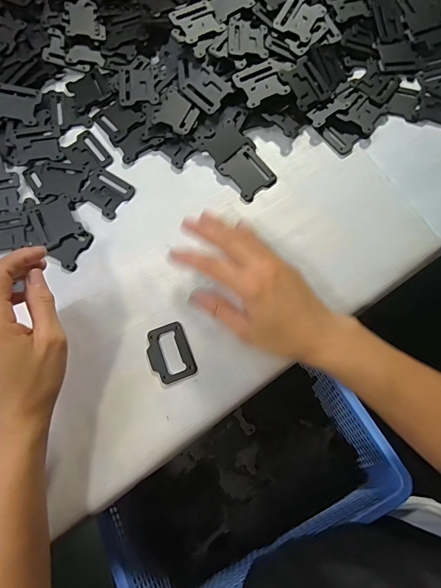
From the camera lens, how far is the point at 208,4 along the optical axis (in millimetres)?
423

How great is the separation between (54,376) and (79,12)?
0.43 meters

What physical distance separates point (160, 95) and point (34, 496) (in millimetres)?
404

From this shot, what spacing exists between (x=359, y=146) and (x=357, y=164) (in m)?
0.02

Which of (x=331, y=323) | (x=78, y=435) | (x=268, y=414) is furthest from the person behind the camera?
(x=268, y=414)

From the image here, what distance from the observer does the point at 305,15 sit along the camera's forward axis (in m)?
0.41

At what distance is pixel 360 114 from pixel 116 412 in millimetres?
397

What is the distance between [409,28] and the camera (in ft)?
1.49

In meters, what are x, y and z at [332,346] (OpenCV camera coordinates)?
(0.084, 0.040, 0.282)

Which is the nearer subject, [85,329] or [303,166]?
[85,329]

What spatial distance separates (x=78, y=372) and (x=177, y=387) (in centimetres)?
9.3

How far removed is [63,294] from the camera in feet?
1.21

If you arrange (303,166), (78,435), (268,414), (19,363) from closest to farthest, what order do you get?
(19,363) → (78,435) → (303,166) → (268,414)

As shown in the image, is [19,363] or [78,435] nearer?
[19,363]

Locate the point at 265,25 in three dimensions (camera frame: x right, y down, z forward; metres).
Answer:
(0.051, -0.299, 0.418)

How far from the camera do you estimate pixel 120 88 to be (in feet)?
1.40

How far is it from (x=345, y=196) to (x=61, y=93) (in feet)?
1.13

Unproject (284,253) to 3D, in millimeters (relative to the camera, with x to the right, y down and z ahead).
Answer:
(65, -41, 378)

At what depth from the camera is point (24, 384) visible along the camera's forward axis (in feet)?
0.86

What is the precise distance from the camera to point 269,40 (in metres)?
0.41

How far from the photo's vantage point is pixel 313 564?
0.25 meters

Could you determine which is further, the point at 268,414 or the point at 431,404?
the point at 268,414

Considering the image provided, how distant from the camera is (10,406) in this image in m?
0.26
